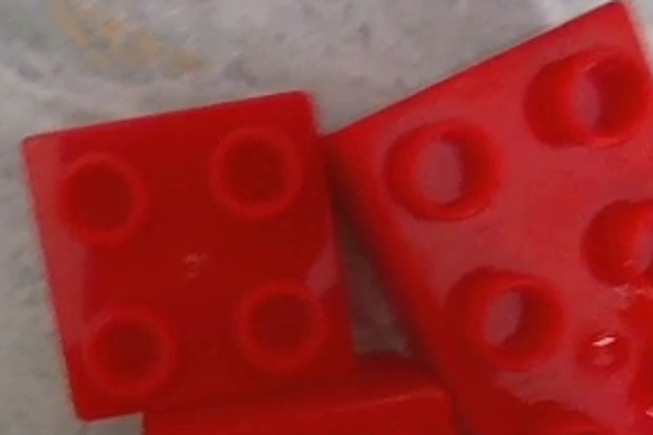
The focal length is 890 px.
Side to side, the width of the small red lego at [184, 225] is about 3.0 centimetres.
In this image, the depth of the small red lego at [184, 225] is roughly 9.1 centimetres.
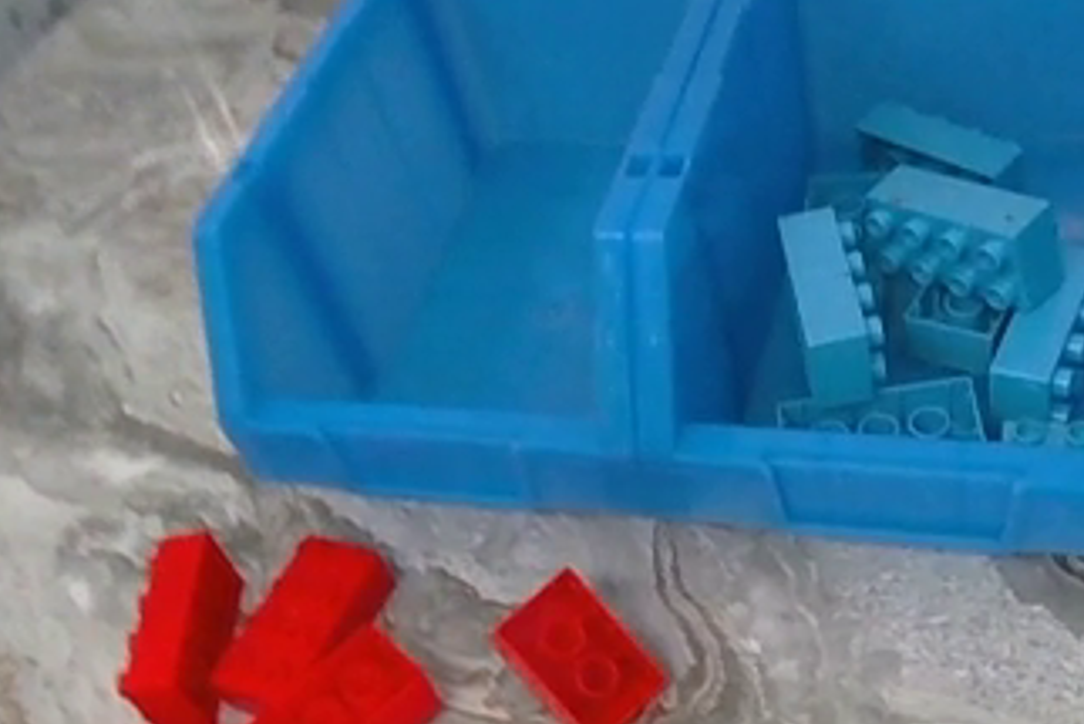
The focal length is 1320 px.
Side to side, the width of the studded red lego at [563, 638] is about 3.3 centimetres.
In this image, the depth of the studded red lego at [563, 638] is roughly 40.9 centimetres.
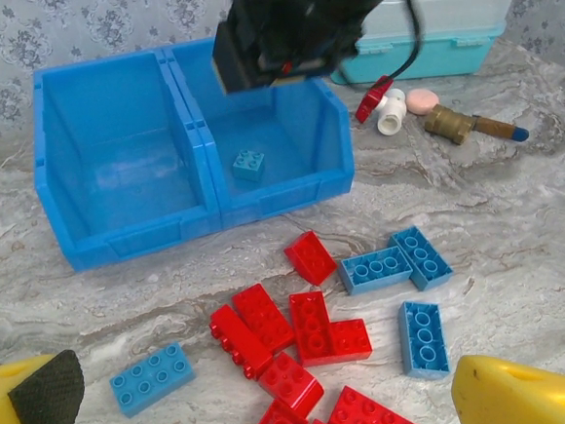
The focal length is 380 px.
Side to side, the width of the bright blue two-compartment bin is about 30.1 centimetres.
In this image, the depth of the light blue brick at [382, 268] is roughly 37.6 centimetres.
